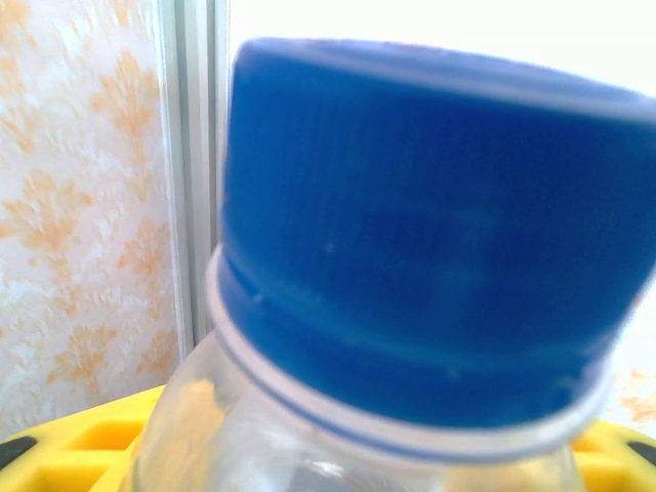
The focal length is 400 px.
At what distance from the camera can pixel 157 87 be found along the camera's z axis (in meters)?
0.28

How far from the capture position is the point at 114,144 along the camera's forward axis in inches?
10.43

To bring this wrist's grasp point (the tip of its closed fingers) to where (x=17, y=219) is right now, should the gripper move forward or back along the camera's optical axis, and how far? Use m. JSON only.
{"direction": "forward", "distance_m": 0.133}

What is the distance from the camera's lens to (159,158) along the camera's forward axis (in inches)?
11.97

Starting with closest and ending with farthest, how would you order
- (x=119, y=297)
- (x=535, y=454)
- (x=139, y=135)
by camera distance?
(x=535, y=454)
(x=139, y=135)
(x=119, y=297)

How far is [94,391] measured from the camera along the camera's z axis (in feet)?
1.08

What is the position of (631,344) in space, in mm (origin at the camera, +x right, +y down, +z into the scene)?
(195, 62, 253)

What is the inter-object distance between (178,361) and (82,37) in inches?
12.43

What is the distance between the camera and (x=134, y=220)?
12.03 inches

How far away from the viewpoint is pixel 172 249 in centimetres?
35.4

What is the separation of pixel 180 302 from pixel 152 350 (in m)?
0.05

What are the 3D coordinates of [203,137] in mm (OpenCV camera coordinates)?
(-90, -82, 302)

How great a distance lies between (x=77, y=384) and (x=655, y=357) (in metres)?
0.41

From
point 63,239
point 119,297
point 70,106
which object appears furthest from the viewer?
point 119,297

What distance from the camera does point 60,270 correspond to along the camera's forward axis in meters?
0.26

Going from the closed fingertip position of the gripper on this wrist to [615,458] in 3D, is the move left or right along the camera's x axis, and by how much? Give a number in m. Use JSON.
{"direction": "right", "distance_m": 0.042}

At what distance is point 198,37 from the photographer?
0.27 meters

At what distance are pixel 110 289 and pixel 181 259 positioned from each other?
2.66 inches

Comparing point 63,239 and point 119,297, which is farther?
point 119,297

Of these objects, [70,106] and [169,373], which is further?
[169,373]

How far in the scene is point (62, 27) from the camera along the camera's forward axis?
0.21 meters

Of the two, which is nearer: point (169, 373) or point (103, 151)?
point (103, 151)

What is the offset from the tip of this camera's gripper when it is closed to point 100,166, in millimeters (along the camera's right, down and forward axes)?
(-147, -87, 169)

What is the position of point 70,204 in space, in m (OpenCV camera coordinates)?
(-0.159, -0.027, 0.252)

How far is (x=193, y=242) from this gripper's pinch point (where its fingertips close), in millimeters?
284

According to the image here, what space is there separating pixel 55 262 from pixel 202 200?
0.11 m

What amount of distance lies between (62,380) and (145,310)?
0.262 feet
